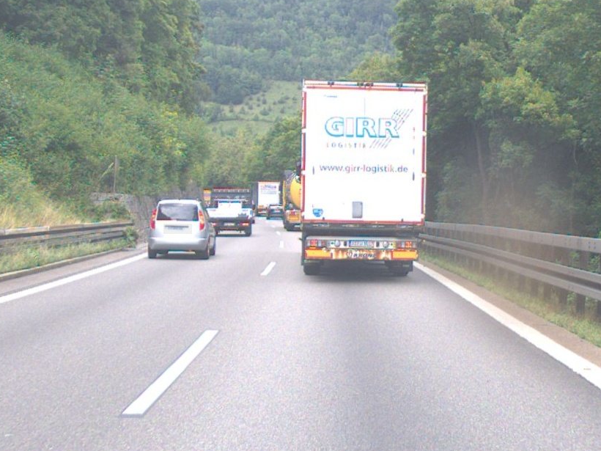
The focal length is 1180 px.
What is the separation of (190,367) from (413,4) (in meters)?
47.6

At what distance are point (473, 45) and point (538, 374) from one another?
36.6 meters

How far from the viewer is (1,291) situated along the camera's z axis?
67.1ft

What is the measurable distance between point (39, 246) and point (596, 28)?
55.0ft

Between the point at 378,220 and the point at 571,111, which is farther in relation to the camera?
the point at 571,111

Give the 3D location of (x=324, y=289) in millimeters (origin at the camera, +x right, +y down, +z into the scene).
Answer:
(454, 1125, 22027)

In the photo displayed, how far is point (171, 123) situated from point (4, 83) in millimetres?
18466

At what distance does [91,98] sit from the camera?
45739 mm

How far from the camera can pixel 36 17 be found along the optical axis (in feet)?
173

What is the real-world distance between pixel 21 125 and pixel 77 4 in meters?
16.1

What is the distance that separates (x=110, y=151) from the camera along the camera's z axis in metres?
42.5

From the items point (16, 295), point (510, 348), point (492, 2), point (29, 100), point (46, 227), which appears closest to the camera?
point (510, 348)

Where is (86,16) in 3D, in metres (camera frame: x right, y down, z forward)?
(-9.81, -9.16, 55.07)

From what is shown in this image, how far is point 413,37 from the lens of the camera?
58205 mm

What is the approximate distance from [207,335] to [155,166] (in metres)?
38.5

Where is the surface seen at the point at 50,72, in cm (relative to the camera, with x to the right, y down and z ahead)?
(-964, -565, 4664)

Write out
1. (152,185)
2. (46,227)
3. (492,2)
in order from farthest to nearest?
(152,185), (492,2), (46,227)

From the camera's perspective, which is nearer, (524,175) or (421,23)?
(524,175)

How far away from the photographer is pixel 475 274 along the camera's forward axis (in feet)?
84.9

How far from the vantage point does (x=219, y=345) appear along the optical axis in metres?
13.0

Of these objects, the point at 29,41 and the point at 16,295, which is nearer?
the point at 16,295

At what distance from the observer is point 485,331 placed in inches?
579

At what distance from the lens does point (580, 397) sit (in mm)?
9452
